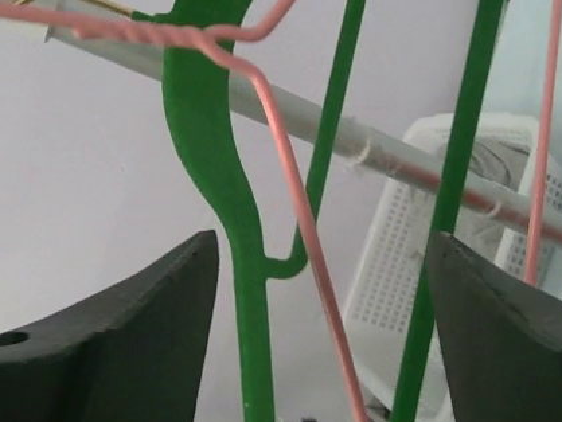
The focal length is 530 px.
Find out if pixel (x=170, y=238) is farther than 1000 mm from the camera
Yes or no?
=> No.
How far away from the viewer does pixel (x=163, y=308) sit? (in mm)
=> 104 mm.
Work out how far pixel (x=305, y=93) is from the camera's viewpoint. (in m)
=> 0.759 m, roughly.
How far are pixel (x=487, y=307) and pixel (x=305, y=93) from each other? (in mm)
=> Somewhere around 690 mm.
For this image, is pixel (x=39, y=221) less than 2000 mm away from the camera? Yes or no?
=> Yes.
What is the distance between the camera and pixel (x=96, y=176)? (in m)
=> I'd estimate 0.676 m.
